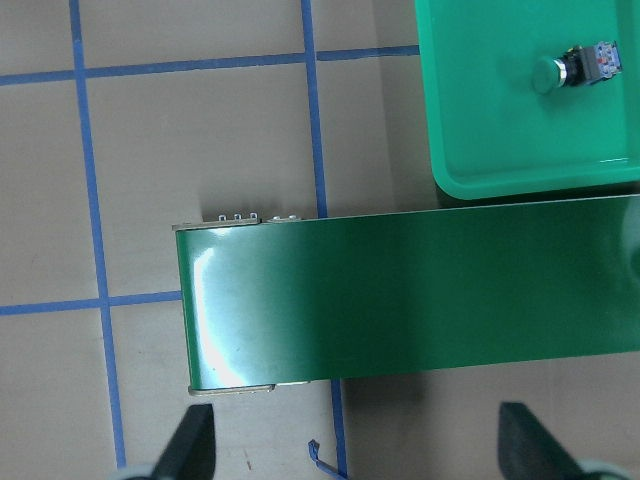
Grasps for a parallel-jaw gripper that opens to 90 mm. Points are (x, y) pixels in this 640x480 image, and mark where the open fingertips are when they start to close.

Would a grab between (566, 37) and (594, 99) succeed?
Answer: Yes

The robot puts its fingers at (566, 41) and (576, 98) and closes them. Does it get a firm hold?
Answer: Yes

